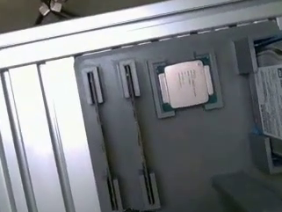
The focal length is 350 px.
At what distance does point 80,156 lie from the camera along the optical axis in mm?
352

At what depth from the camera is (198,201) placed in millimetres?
353

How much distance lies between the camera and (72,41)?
0.350 metres

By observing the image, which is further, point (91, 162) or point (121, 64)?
point (91, 162)

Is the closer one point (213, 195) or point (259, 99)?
point (259, 99)

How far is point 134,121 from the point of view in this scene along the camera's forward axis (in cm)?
34.5

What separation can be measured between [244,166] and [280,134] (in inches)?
2.74

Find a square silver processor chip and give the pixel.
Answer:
(186, 85)

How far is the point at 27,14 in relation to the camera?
1.217m

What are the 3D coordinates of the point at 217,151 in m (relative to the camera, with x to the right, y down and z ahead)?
(0.076, 0.046, 0.354)

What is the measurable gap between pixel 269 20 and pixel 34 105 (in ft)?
0.833

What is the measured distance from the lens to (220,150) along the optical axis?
354 mm

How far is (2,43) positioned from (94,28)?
0.315 ft

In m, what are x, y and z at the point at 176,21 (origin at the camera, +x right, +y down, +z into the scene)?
(0.035, -0.085, 0.358)

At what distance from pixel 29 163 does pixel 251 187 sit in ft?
0.708

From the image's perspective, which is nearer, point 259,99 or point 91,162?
point 259,99

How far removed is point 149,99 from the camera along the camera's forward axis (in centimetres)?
34.6

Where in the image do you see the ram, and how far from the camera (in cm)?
[139,136], 34.0 cm

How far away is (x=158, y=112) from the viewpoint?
341 mm
